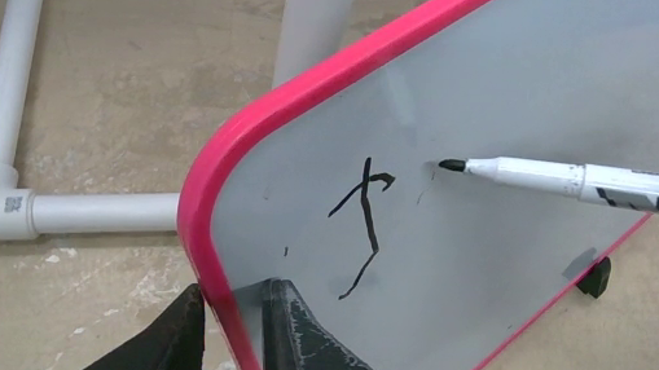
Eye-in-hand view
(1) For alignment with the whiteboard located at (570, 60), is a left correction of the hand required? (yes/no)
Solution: no
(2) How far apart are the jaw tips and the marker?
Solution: 104 millimeters
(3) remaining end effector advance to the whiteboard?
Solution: 68 millimeters
